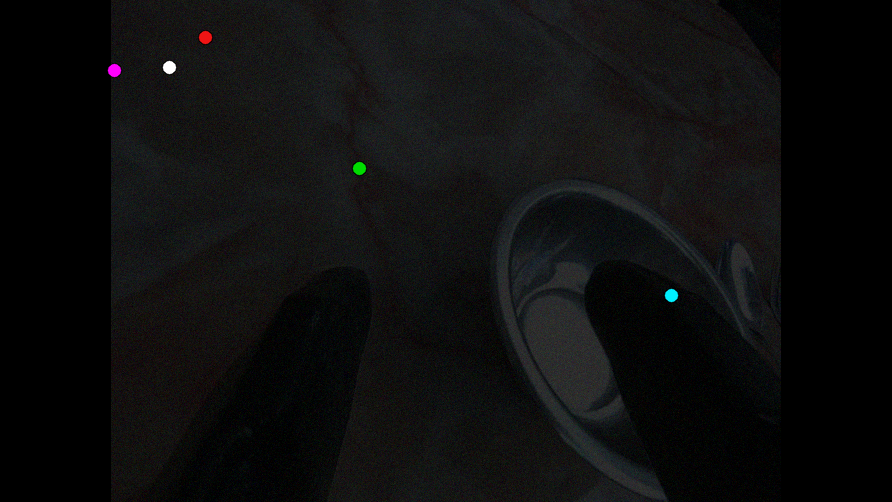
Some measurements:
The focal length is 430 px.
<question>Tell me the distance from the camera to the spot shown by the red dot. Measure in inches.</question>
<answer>8 inches</answer>
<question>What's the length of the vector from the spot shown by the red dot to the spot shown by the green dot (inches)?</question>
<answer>4 inches</answer>
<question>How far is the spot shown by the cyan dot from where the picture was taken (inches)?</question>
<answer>3 inches</answer>
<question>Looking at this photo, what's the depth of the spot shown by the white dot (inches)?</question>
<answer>8 inches</answer>
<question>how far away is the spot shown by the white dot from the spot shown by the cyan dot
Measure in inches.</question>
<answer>9 inches</answer>
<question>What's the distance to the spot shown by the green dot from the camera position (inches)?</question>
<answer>8 inches</answer>
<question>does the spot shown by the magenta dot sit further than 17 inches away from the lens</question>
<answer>No</answer>
